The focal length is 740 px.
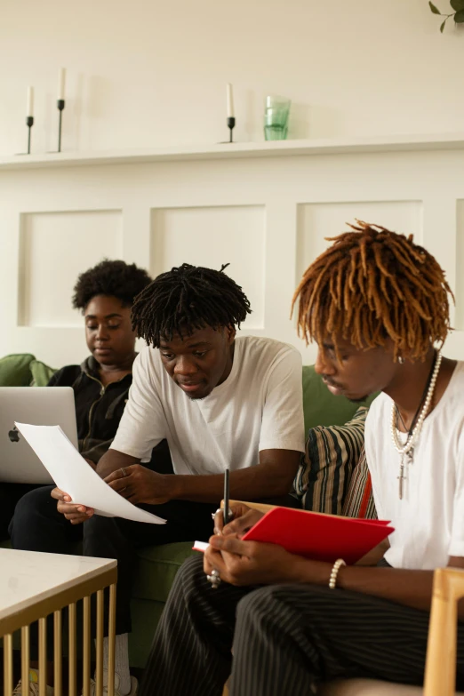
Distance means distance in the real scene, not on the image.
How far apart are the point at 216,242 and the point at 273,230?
0.23 meters

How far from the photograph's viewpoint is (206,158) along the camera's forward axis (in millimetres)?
2752

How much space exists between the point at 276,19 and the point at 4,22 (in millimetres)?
1134

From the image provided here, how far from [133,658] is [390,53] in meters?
2.08

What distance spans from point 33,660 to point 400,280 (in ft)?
3.98

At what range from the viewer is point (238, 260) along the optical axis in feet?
8.98

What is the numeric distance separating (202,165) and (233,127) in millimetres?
180

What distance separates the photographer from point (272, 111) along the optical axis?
2615 millimetres

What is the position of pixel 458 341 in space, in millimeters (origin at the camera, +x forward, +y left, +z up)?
(2482, -754, 21)

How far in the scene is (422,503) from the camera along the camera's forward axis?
3.88ft

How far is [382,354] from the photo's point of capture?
117 cm

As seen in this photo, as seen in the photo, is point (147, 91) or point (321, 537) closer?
point (321, 537)

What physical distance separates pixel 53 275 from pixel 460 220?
156 centimetres

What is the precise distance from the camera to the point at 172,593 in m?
1.33

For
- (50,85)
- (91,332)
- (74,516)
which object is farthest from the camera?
(50,85)

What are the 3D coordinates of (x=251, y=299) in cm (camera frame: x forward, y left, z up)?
(271, -7, 18)

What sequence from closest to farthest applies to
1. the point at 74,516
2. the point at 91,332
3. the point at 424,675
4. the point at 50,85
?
1. the point at 424,675
2. the point at 74,516
3. the point at 91,332
4. the point at 50,85

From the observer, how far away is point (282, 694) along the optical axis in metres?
1.03

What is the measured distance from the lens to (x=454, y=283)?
8.14 feet

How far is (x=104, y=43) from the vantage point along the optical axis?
2887 mm

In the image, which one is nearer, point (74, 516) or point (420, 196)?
point (74, 516)

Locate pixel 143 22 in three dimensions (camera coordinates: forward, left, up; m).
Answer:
(2.84, 0.34, 1.24)

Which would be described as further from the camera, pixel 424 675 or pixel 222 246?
pixel 222 246
